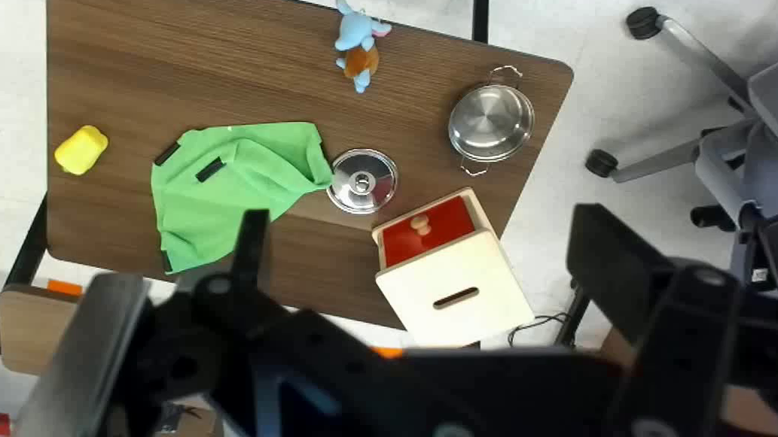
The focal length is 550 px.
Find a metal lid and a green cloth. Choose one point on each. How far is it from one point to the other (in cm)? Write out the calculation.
Metal lid: pixel (361, 187), depth ≈ 71.0 cm
Green cloth: pixel (274, 171), depth ≈ 68.1 cm
Gap in the image plane ≈ 11.1 cm
Depth gap = 71.0 - 68.1 = 2.9 cm
Straight-line distance = √(gap in the image plane² + depth gap²) = √(11.1² + 2.9²) = 11.5 cm
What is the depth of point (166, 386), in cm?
11.3
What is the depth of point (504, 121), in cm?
65.0
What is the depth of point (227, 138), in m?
0.69
